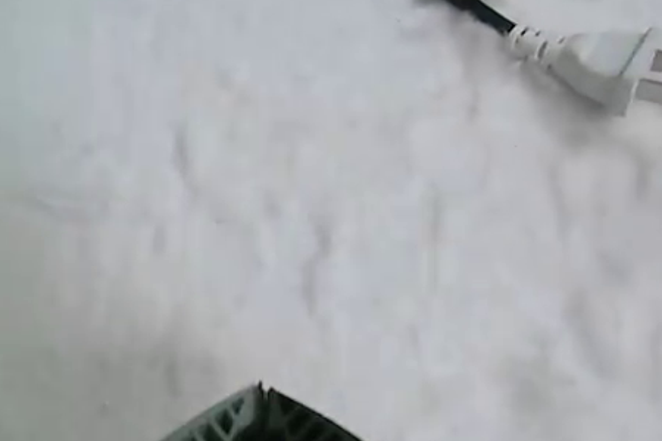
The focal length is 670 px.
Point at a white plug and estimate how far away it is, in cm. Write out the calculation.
Position in the image: (608, 66)
Edges: (612, 113), (614, 32)
Apparent size = sqrt((614 - 612)^2 + (113 - 32)^2) = 81 px
Actual size: about 1.9 cm
Distance from the camera = focal length * actual size / apparent size = 670 * 1.9 / 81 = 15.7 cm
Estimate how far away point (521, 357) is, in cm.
15.6
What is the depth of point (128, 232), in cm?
17.6
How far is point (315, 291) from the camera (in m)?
0.166
